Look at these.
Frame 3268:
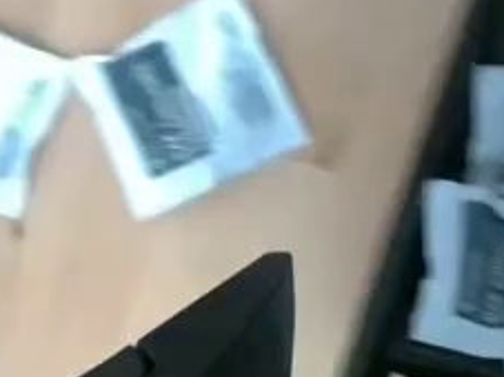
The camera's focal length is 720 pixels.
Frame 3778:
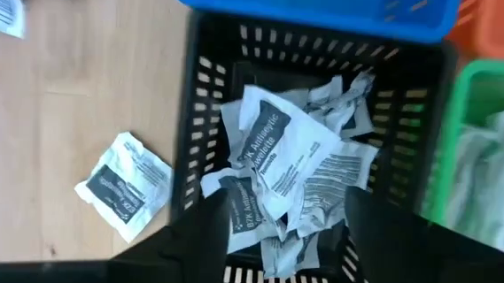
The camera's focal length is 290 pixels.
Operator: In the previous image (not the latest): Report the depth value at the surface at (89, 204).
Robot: 224 mm.
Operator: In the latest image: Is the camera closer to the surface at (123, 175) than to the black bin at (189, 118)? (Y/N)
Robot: N.
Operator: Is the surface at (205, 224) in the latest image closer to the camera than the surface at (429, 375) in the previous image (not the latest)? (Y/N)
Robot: Y.
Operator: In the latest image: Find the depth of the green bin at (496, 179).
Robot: 136 mm.
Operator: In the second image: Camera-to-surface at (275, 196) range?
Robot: 151 mm.
